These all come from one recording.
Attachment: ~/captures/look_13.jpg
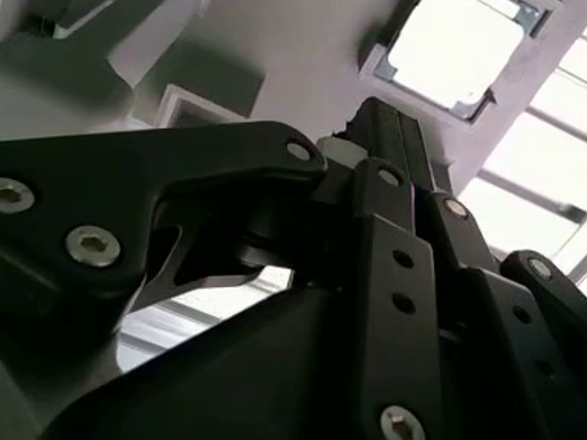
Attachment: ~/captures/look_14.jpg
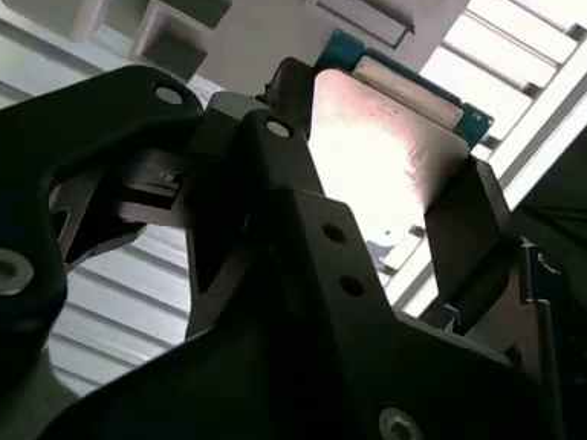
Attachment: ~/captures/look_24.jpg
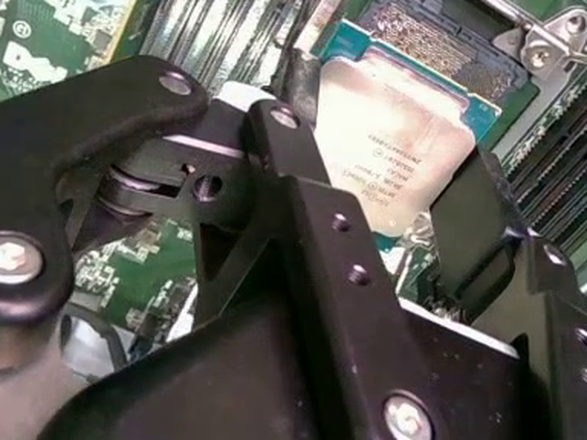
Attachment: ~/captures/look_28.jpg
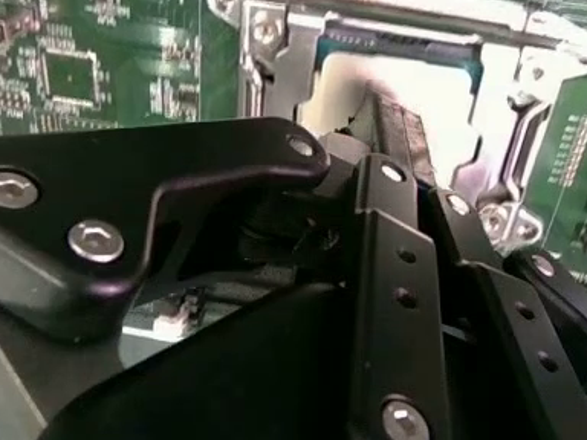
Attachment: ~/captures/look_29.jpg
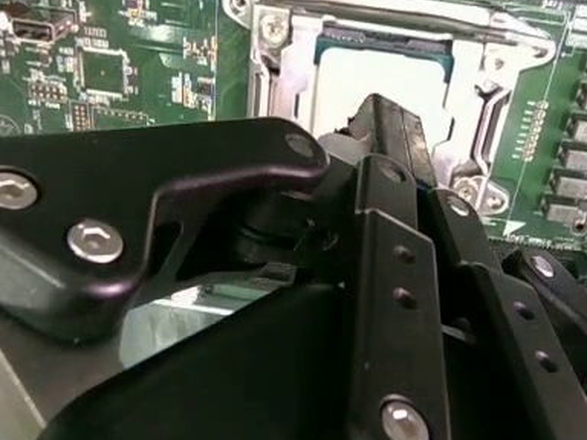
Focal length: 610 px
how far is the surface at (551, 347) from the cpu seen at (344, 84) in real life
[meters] About 0.119 m
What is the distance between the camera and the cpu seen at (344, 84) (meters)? About 0.188 m
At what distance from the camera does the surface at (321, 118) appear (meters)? About 0.196 m
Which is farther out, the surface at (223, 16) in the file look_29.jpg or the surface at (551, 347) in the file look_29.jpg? The surface at (223, 16) in the file look_29.jpg
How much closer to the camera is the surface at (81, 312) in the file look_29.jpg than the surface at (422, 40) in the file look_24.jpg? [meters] 0.097 m
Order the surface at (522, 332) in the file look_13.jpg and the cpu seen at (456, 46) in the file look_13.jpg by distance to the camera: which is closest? The surface at (522, 332) in the file look_13.jpg
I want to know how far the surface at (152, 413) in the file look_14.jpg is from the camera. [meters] About 0.065 m
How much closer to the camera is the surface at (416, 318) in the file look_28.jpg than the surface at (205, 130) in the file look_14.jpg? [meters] 0.031 m
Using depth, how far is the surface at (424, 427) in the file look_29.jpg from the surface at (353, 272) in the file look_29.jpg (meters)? About 0.028 m
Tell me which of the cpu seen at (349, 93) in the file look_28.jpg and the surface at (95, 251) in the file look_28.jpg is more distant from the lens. The cpu seen at (349, 93) in the file look_28.jpg
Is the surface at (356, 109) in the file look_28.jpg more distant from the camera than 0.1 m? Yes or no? Yes
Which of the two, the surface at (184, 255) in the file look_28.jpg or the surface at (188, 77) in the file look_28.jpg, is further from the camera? The surface at (188, 77) in the file look_28.jpg
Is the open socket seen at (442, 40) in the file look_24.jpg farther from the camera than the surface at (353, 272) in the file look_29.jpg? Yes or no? Yes
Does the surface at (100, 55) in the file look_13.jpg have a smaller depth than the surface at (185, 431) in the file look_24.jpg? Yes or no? No
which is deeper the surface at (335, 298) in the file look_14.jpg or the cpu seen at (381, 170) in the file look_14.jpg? The cpu seen at (381, 170) in the file look_14.jpg
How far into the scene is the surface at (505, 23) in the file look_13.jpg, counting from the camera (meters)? About 0.221 m
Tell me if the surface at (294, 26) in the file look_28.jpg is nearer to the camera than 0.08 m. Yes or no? No
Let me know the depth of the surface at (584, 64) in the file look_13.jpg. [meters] About 0.249 m
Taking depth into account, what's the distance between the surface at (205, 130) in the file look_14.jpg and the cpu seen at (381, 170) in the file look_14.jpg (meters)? About 0.056 m
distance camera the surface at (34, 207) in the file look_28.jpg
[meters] About 0.076 m
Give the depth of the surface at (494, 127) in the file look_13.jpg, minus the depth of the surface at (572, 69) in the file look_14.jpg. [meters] -0.059 m
